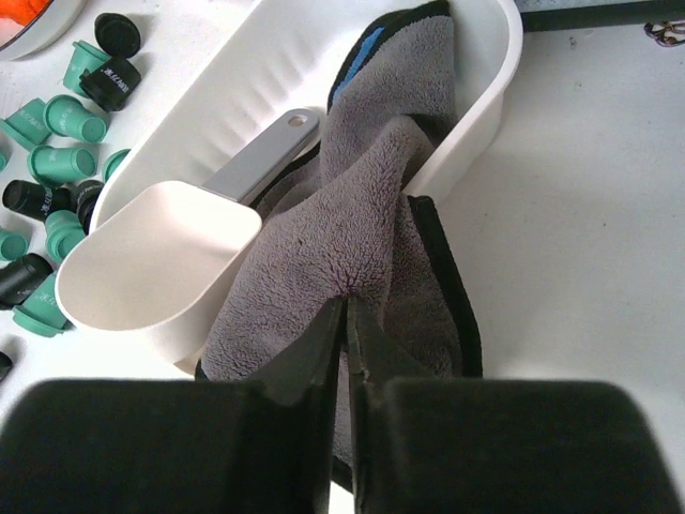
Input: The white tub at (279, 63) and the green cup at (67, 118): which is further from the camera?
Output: green cup
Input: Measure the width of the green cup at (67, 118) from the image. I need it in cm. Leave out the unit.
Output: 3.0
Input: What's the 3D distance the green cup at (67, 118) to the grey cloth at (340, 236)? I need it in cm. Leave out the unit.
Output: 31.7
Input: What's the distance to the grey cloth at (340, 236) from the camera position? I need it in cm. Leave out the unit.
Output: 16.0
